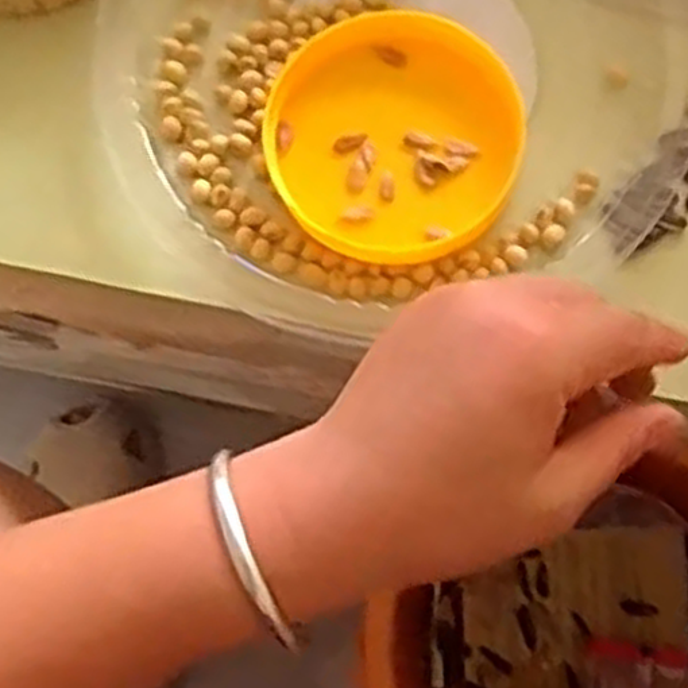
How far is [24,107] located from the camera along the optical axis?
0.428m

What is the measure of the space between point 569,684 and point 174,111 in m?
0.419

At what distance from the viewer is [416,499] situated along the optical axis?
28.0 centimetres

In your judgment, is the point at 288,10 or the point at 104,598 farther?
the point at 288,10

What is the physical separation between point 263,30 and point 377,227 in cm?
10.1

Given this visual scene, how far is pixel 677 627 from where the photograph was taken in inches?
24.05

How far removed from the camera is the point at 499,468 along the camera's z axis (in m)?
0.280

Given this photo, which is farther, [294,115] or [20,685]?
[294,115]

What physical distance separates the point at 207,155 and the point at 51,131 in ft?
0.207

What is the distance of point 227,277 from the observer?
39.4cm

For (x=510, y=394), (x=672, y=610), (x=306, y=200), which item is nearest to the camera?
(x=510, y=394)

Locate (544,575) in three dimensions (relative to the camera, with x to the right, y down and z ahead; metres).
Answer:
(0.125, 0.143, 0.632)

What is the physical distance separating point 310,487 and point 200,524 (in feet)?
0.119

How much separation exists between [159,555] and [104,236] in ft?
0.495

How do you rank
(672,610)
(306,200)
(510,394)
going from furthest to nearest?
(672,610)
(306,200)
(510,394)

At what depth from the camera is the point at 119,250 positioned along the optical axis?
1.319ft

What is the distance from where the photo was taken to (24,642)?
295 mm

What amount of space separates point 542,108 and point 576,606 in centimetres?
33.5

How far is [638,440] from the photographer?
0.310 m

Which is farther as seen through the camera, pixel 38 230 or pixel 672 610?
pixel 672 610

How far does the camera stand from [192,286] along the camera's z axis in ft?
1.310

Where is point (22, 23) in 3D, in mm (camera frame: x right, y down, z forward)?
(-134, -135, 442)

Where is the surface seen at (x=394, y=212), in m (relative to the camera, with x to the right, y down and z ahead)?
(0.020, -0.051, 0.392)
